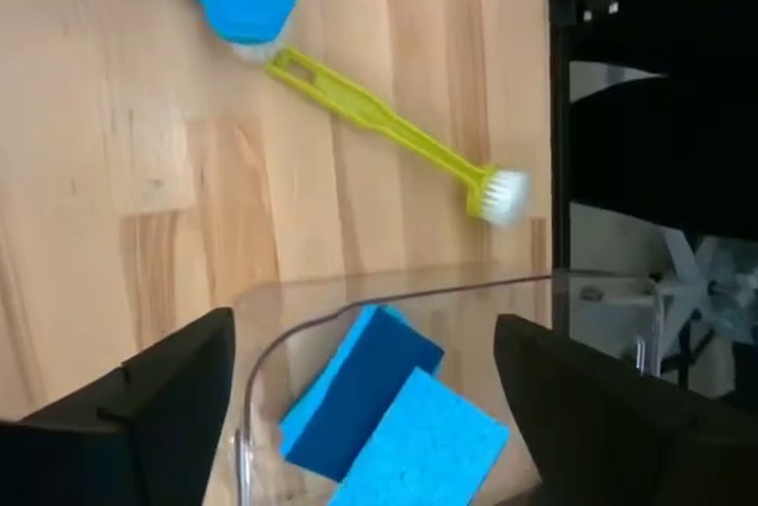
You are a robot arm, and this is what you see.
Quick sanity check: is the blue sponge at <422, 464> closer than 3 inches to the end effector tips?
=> No
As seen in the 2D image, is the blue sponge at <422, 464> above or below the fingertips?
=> Below
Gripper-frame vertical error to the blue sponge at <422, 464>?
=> Down by 6.1 inches
